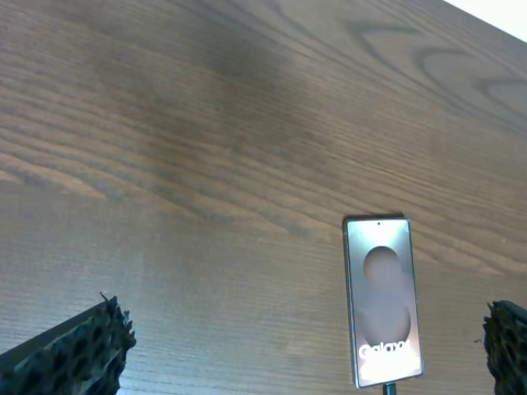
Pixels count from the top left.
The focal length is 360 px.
If the hand keeps moving straight where it points, how far until the fingertips are level with the phone? Reply in plain English.
=> The gripper's remaining advance to be level with the phone is 20.5 cm.
How far does the phone sit to either side of the jaws? Reply in plain English.
=> Compared with the fingertips, the phone sits off to the side by 8.4 cm right.
